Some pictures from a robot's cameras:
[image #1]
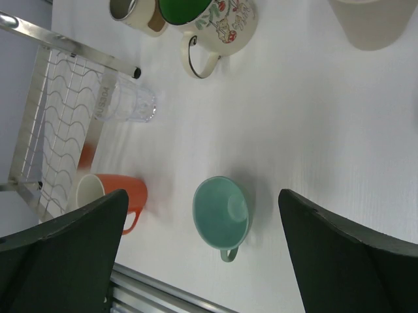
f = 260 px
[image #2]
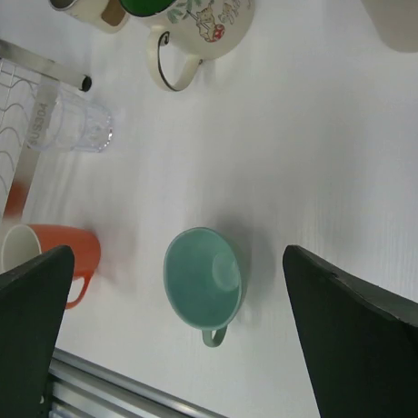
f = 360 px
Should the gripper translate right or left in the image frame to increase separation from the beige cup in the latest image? Right
